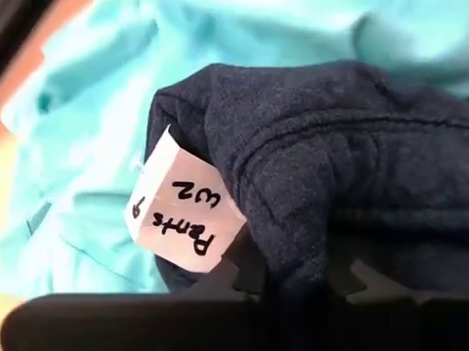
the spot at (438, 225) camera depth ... 8.6 cm
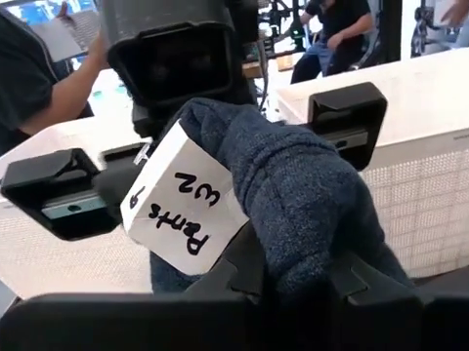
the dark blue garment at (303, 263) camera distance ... 7.1 cm
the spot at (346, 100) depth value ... 14.4 cm
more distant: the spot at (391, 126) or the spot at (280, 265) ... the spot at (391, 126)
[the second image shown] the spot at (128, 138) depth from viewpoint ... 56.0 cm
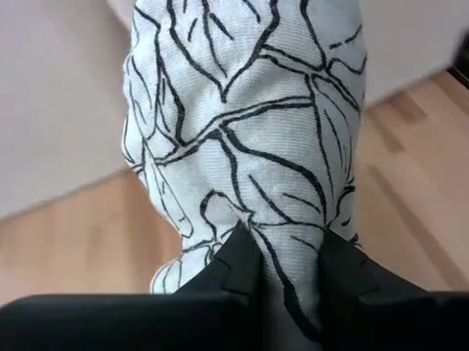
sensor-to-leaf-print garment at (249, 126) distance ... 8.3 cm
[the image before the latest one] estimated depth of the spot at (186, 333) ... 3.6 cm
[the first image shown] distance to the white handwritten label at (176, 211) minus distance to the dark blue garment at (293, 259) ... 3.4 cm
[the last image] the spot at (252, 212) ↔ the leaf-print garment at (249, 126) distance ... 2.2 cm
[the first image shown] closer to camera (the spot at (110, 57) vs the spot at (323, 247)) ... the spot at (323, 247)
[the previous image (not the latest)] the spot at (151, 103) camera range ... 15.3 cm
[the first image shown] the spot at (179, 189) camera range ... 10.3 cm
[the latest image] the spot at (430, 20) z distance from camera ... 27.1 cm
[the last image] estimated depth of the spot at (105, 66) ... 28.6 cm
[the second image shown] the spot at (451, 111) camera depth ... 51.7 cm
